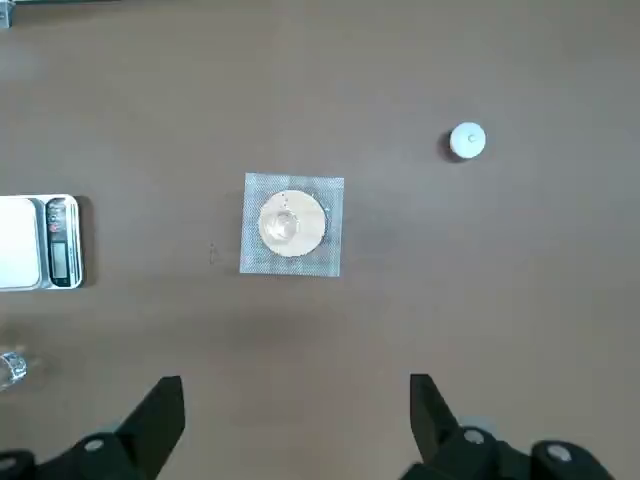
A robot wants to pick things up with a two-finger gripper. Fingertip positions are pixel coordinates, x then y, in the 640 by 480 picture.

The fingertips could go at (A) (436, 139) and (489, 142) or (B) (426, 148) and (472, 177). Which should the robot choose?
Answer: A

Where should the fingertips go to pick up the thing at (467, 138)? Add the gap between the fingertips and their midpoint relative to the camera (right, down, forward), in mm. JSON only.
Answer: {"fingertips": [[451, 122], [475, 163]], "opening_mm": 71, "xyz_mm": [215, -150, 585]}

